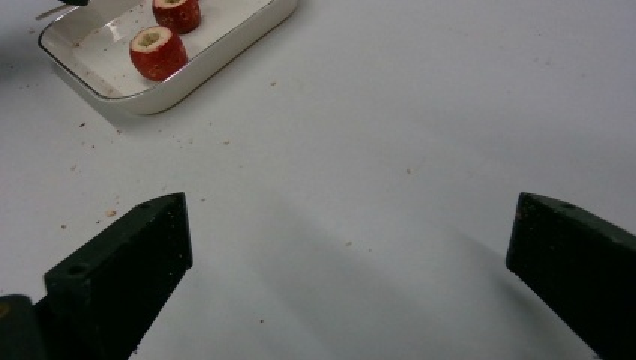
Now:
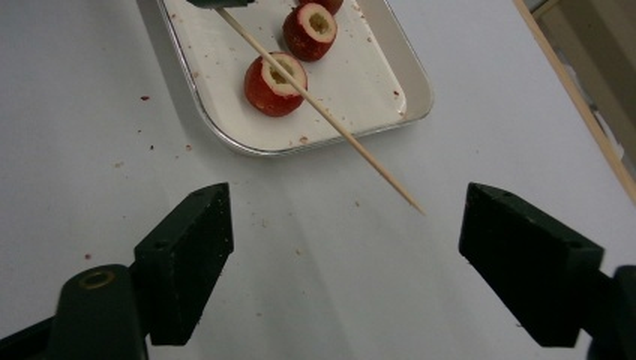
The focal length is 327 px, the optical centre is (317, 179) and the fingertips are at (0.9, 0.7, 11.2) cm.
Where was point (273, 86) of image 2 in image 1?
[143, 49]
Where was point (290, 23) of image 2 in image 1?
[154, 14]
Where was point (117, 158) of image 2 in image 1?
[71, 163]
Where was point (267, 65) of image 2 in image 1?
[135, 42]
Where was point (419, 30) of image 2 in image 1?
out of view
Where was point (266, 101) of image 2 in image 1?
[148, 64]
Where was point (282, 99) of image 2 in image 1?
[156, 53]
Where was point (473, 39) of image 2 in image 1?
out of view
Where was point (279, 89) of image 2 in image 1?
[149, 48]
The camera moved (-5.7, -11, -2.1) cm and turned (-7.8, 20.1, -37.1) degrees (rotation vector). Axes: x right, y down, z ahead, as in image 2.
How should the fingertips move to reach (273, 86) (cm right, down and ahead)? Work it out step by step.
In image 1: (143, 49)
Lens distortion: small
With the camera's turn undone = (143, 49) rotated by (7.8, -20.1, 37.1) degrees = (126, -199)
Parallax in y = -199 - 86 = -285 px
Pixels from centre = -199 - 179 = -378 px
Depth = (focal length * move down - pixels from centre * move ahead) / parallax = (327 * (-11) - (-378) * (-2.1)) / (-285) = (-3597 - 793.8) / (-285) = -4390.8 / (-285) = 15.4 cm
Right of the camera = (x - centre x) * depth / focal length = (273 - 317) * 15.4 / 327 = -2.1 cm
Down from the camera = (y - centre y) * depth / focal length = (86 - 179) * 15.4 / 327 = -4.4 cm
Offset = (right, down, depth) - fingertips = (-2.1, -4.4, 15.4) - (0.9, 0.7, 11.2) = (-3.0, -5.1, 4.2) cm
Would closing now pinch that exact spot? no
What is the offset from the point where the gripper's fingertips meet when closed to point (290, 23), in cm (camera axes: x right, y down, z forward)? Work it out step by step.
In image 1: (154, 14)
Lens distortion: small
With the camera's turn undone = (154, 14) rotated by (7.8, -20.1, 37.1) degrees = (169, -222)
Parallax in y = -222 - 23 = -245 px
Pixels from centre = -222 - 179 = -401 px
Depth = (focal length * move down - pixels from centre * move ahead) / parallax = (327 * (-11) - (-401) * (-2.1)) / (-245) = (-3597 - 842.1) / (-245) = -4439.1 / (-245) = 18.1 cm
Right of the camera = (x - centre x) * depth / focal length = (290 - 317) * 18.1 / 327 = -1.5 cm
Down from the camera = (y - centre y) * depth / focal length = (23 - 179) * 18.1 / 327 = -8.6 cm
Offset = (right, down, depth) - fingertips = (-1.5, -8.6, 18.1) - (0.9, 0.7, 11.2) = (-2.4, -9.3, 6.9) cm
Would closing now pinch that exact spot? no
